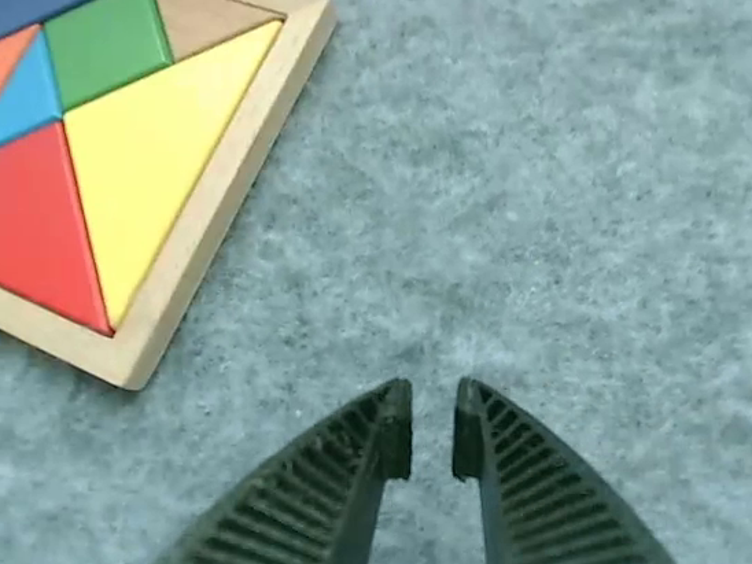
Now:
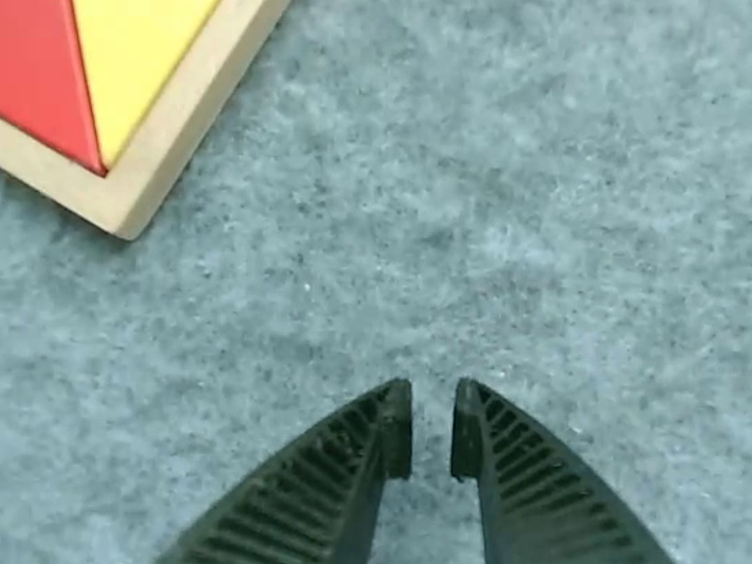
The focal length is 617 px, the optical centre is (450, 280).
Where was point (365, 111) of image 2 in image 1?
[335, 248]
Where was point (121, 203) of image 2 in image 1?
[128, 357]
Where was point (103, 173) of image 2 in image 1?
[111, 334]
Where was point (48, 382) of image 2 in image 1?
[71, 531]
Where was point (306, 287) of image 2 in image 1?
[297, 413]
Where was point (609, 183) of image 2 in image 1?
[558, 282]
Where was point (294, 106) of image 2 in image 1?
[273, 252]
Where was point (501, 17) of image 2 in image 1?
[444, 152]
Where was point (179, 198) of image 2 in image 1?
[178, 346]
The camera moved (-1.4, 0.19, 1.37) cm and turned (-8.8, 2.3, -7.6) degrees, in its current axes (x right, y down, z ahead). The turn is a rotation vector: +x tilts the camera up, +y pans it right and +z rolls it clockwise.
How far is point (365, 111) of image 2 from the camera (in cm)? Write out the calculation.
In image 1: (335, 248)
Lens distortion: small
Corrected for the turn = (335, 248) rotated by (8.8, -2.3, 7.6) degrees = (318, 134)
Disparity in x = 318 - 365 = -47 px
Pixels from centre = 318 - 450 = -132 px
Depth = (focal length * move right - pixels from centre * move ahead) / disparity = (617 * (-1.4) - (-132) * 1.37) / (-47) = (-863.8 - (-180.84)) / (-47) = -682.96 / (-47) = 14.5 cm
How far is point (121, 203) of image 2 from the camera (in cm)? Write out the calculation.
In image 1: (128, 357)
Lens distortion: small
Corrected for the turn = (128, 357) rotated by (8.8, -2.3, 7.6) degrees = (95, 217)
Disparity in x = 95 - 121 = -26 px
Pixels from centre = 95 - 450 = -355 px
Depth = (focal length * move right - pixels from centre * move ahead) / disparity = (617 * (-1.4) - (-355) * 1.37) / (-26) = (-863.8 - (-486.35)) / (-26) = -377.45 / (-26) = 14.5 cm
